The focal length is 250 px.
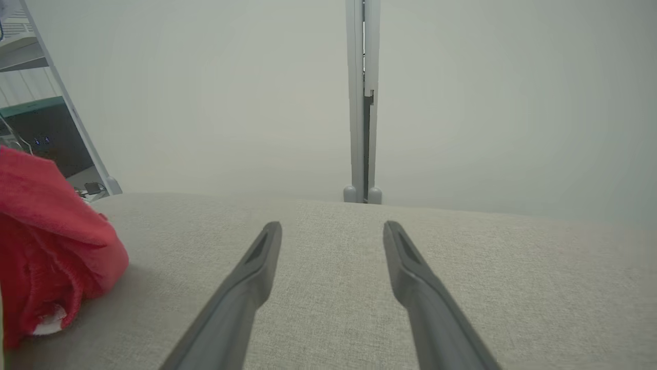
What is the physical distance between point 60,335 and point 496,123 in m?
0.795

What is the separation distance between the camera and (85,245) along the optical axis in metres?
0.213

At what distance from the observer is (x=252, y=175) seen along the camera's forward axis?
83.1 cm

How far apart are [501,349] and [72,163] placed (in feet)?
8.111

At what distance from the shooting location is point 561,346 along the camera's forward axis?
0.193 metres

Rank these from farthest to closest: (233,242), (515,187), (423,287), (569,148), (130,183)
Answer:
(130,183) → (515,187) → (569,148) → (233,242) → (423,287)

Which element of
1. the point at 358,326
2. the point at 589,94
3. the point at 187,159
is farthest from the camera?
the point at 187,159

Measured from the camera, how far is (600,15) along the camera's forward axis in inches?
16.89

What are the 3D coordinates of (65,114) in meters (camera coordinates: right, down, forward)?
(-1.793, -0.618, 1.653)

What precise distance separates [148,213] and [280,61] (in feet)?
1.518

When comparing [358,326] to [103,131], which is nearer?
[358,326]

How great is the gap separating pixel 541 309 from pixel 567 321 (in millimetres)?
20

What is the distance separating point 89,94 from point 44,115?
1.226m

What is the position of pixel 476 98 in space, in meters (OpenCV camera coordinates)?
(0.330, -0.239, 0.559)

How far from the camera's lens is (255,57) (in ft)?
2.098

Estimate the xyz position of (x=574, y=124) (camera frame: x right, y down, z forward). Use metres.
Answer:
(0.535, -0.175, 0.529)

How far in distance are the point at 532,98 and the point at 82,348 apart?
814 mm

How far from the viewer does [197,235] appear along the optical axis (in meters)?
0.364

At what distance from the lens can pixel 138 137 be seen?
2.862 feet

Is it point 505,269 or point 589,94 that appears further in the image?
point 589,94

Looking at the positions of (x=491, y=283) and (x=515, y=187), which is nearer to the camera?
(x=491, y=283)

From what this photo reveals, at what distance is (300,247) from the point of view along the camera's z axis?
319mm

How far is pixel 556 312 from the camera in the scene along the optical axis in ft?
0.716
